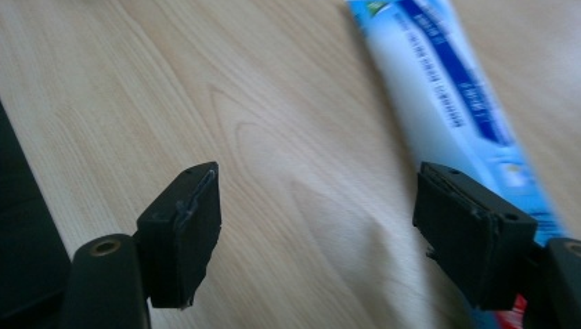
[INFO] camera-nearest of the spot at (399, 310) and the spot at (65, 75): The spot at (399, 310).
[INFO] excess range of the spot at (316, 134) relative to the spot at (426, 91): 24 mm.
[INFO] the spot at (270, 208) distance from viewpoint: 140 mm.
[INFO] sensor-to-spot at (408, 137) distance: 136 mm.
